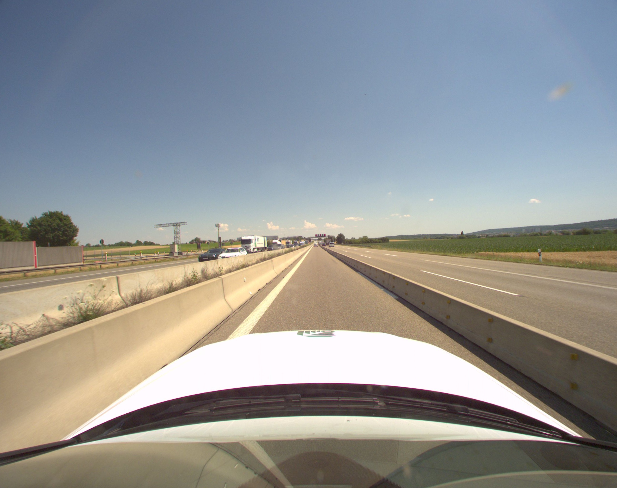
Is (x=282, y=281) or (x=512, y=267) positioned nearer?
(x=282, y=281)

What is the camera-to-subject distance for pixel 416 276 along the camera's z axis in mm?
10362

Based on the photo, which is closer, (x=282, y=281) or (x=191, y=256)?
(x=282, y=281)

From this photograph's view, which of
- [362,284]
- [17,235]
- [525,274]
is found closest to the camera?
[362,284]

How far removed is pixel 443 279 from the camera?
376 inches

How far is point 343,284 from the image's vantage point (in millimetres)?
8508

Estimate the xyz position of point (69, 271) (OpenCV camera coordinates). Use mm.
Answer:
(-21753, 2506, 20619)

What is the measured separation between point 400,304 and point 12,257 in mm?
36232

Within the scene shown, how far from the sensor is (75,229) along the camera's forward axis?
164 feet

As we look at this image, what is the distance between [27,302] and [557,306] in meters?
10.9

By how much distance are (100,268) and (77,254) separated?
10005mm

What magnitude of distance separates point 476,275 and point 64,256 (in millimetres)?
40875

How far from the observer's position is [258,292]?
24.1 ft

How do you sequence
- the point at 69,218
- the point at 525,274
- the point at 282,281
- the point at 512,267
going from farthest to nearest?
the point at 69,218
the point at 512,267
the point at 525,274
the point at 282,281

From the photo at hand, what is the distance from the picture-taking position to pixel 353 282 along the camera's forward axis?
910cm

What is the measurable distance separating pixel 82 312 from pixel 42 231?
6413 centimetres

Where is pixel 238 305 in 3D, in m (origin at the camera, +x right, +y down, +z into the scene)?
(-1.79, 1.49, 5.57)

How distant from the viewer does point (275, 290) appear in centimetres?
763

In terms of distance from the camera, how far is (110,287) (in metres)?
5.69

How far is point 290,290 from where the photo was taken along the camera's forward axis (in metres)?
7.67

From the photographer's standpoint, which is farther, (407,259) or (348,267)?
(407,259)

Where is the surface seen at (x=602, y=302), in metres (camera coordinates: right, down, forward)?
(7.19, 1.48, 5.74)

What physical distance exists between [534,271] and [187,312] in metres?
15.6
